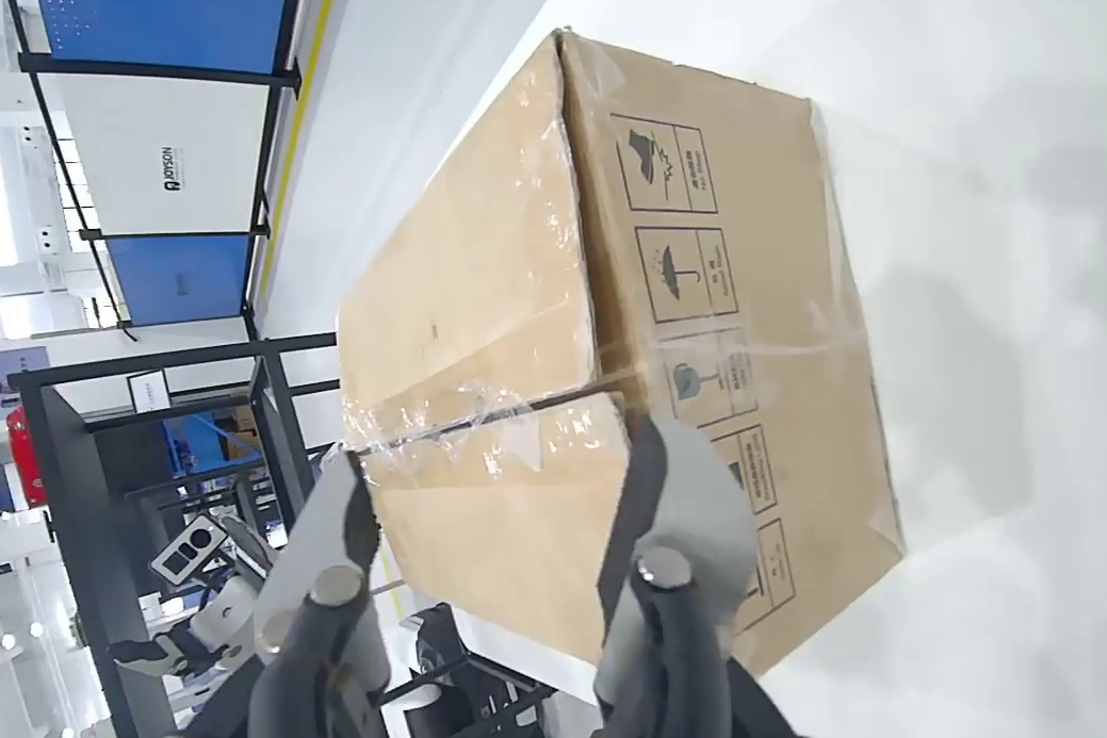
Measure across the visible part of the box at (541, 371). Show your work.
Physical size ≈ 35.0 cm
Opposite edges: (344, 406), (861, 316)
Apparent size = √((861 - 344)² + (406 - 316)²) = 525 px
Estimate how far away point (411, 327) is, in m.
0.297
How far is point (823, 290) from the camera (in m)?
0.235
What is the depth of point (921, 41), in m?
0.200
